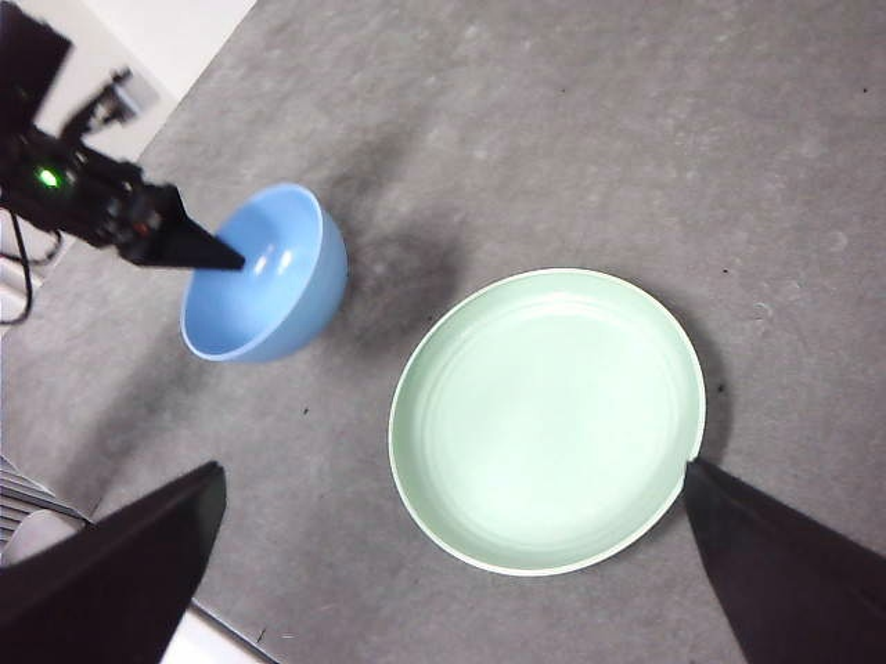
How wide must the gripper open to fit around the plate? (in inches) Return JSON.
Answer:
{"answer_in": 7.6}
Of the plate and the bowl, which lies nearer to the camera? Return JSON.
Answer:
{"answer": "plate"}
